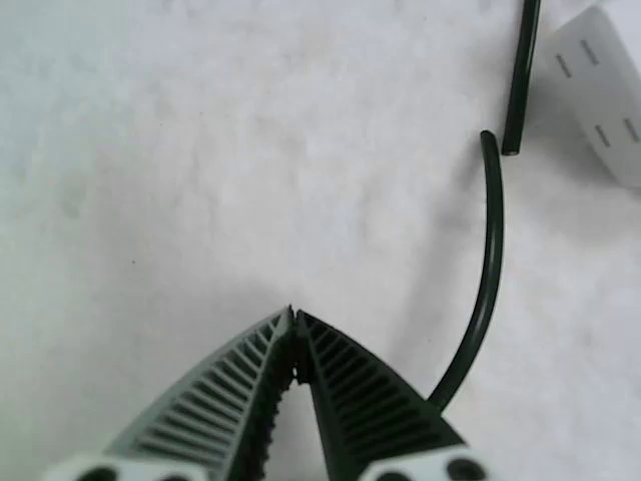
Q: What depth does the camera see the spot at pixel x=93, y=446 at? [centimetres] Roughly is fine. Digits only.
A: 15
Q: What depth does the camera see the spot at pixel x=186, y=243 at? [centimetres] Roughly is fine. Digits only.
A: 16
Q: What depth does the camera see the spot at pixel x=246, y=357 at? [centimetres] Roughly is fine. Digits only.
A: 11
Q: What depth does the camera see the spot at pixel x=378, y=211 at? [centimetres] Roughly is fine. Digits only.
A: 15
Q: What depth does the camera see the spot at pixel x=78, y=233 at? [centimetres] Roughly is fine. Digits only.
A: 17
Q: What depth does the camera see the spot at pixel x=204, y=442 at? [centimetres] Roughly is fine. Digits only.
A: 8
Q: Checking: how far is the spot at pixel x=475, y=96 from my camera right now? [centimetres] Roughly is fine. Digits only.
A: 15
